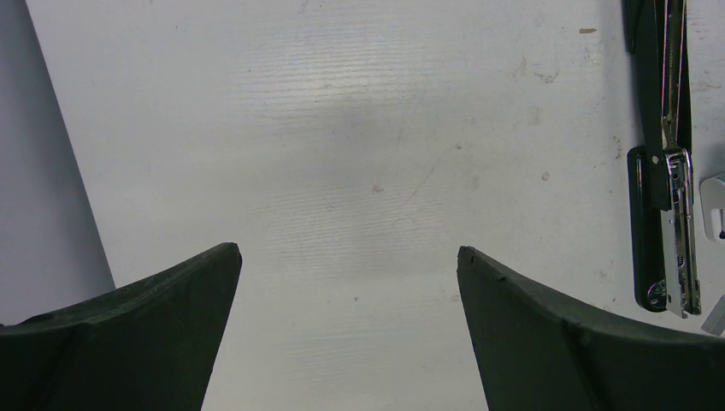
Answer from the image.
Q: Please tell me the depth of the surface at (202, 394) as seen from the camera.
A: 11.5 cm
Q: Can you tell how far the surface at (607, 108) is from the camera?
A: 28.6 cm
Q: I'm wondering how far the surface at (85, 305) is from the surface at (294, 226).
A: 22.0 cm
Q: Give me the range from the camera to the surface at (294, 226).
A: 30.3 cm
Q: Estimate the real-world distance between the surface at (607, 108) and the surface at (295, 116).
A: 24.2 cm
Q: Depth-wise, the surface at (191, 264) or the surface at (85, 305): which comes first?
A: The surface at (85, 305)
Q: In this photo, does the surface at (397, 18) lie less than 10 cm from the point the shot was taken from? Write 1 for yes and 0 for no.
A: 0
